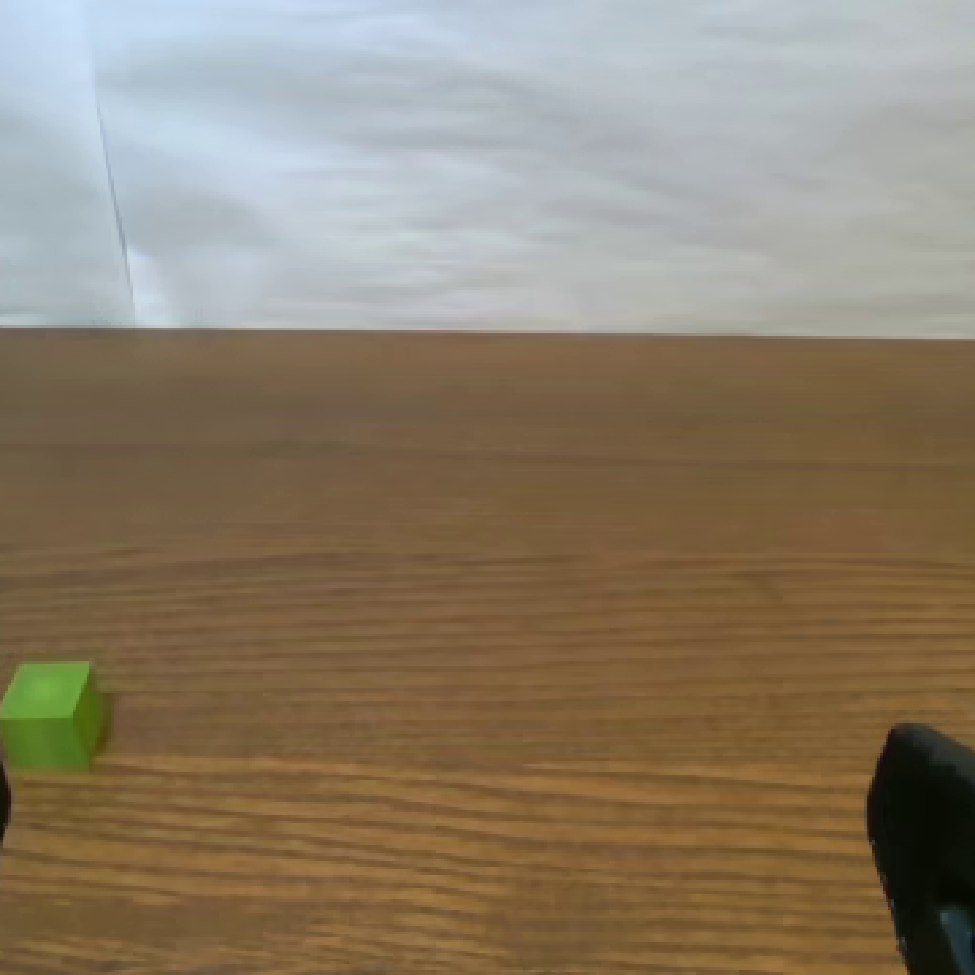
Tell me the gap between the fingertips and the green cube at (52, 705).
24.0 centimeters
